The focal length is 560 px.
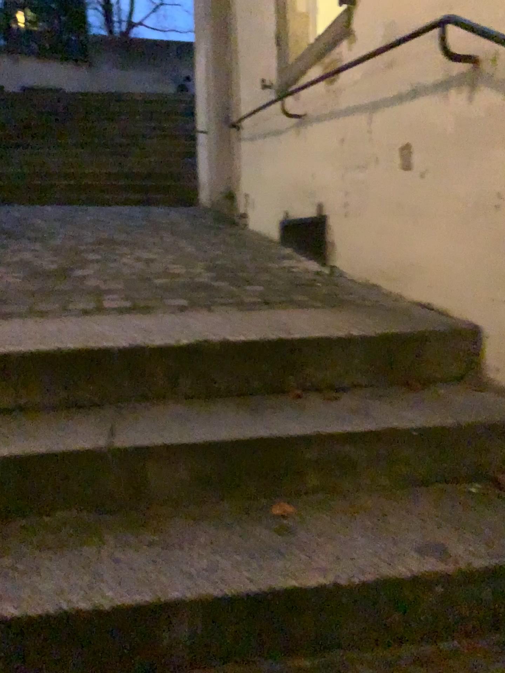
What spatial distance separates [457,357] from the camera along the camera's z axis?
165 centimetres

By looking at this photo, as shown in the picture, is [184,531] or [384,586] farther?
[184,531]

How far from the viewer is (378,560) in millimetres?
1076

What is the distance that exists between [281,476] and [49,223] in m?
3.42

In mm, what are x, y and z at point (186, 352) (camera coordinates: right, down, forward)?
(-176, 63, 1535)

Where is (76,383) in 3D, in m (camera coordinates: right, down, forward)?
(-0.46, 0.14, 1.47)

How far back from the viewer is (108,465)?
1253mm

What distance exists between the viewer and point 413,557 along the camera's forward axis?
1.09 meters

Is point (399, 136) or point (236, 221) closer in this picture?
point (399, 136)

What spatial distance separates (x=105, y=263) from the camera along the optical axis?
8.78 ft

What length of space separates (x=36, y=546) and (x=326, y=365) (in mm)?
871

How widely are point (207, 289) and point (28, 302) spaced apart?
64cm

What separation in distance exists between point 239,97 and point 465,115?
3.02 meters

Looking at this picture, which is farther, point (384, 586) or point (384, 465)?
point (384, 465)

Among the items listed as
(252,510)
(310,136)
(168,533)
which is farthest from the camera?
(310,136)

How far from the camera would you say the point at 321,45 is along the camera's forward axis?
2.66m

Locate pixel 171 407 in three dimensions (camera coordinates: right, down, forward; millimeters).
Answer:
(-205, 200, 1434)

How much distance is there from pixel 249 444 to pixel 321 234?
5.56 feet

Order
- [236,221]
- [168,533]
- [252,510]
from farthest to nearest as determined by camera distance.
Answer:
[236,221], [252,510], [168,533]

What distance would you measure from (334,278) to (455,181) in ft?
2.74

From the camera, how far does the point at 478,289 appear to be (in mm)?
1593

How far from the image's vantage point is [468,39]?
1.55m

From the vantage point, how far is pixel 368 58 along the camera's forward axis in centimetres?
219
